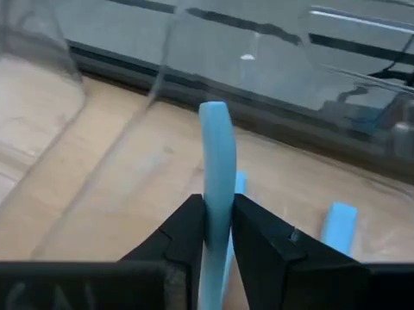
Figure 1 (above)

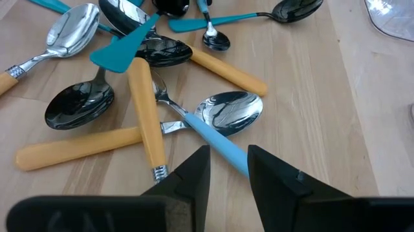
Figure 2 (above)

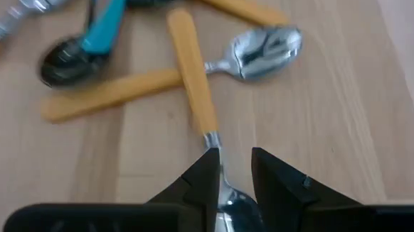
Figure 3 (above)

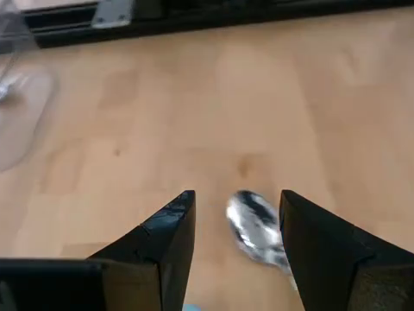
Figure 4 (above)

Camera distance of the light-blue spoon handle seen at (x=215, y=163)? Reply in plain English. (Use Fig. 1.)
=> The camera is 92 mm from the light-blue spoon handle seen at (x=215, y=163).
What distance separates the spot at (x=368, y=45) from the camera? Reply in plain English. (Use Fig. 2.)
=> Approximately 280 mm.
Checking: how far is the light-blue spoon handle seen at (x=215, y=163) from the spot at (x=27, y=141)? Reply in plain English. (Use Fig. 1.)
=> Roughly 198 mm.
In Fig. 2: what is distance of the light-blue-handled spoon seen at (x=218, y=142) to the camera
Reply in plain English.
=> Approximately 166 mm.
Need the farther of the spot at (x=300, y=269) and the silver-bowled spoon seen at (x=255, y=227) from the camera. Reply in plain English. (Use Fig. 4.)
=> The silver-bowled spoon seen at (x=255, y=227), I'd say.
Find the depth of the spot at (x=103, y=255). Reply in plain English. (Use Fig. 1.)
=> Around 174 mm.
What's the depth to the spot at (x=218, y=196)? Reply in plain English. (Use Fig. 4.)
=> I'd say 249 mm.
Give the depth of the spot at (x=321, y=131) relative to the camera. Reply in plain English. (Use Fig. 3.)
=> Approximately 172 mm.
